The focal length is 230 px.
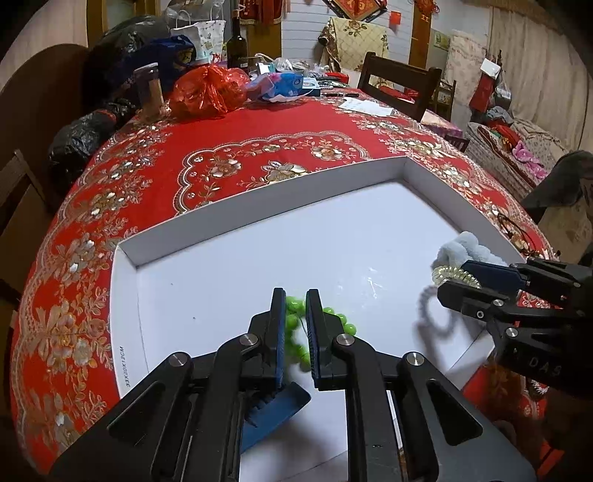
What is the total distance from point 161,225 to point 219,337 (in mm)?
104

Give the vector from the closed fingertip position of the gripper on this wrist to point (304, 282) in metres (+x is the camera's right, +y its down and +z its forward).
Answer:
(0.009, -0.004, 0.042)

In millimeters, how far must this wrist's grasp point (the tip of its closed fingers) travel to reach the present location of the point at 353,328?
47

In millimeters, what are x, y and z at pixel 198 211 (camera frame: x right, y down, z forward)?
(-80, -26, 181)

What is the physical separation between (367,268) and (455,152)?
1.332ft

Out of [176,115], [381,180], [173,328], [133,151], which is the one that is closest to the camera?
[173,328]

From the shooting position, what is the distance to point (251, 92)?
0.485 metres

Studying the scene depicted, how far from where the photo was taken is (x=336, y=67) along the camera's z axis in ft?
6.615

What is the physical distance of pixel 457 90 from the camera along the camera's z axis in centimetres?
206.2

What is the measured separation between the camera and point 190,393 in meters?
0.055

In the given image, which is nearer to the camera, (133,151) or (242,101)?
(133,151)

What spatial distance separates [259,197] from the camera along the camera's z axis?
20.3 centimetres

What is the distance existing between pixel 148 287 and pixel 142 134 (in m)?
0.474

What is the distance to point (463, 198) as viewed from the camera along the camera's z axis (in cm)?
20.1

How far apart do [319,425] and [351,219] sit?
0.589 feet

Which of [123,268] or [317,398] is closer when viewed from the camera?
[317,398]

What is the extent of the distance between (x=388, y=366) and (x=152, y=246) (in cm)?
19.5

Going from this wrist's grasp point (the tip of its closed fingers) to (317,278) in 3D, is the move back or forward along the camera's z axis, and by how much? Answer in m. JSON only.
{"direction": "forward", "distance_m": 0.045}

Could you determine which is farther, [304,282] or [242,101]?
[242,101]

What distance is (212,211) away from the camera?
188 mm

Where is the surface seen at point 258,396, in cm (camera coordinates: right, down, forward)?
(-1.8, 8.2, 10.2)

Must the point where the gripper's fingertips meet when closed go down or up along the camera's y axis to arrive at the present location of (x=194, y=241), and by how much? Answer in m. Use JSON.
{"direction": "up", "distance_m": 0.036}

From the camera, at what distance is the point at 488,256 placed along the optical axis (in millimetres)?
143

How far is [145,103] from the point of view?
46.3cm

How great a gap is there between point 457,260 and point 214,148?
361mm

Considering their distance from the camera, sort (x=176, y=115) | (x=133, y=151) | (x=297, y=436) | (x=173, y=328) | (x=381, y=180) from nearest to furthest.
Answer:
(x=297, y=436) → (x=173, y=328) → (x=381, y=180) → (x=133, y=151) → (x=176, y=115)

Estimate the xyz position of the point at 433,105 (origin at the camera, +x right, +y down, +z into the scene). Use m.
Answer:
(1.903, -1.863, 2.246)
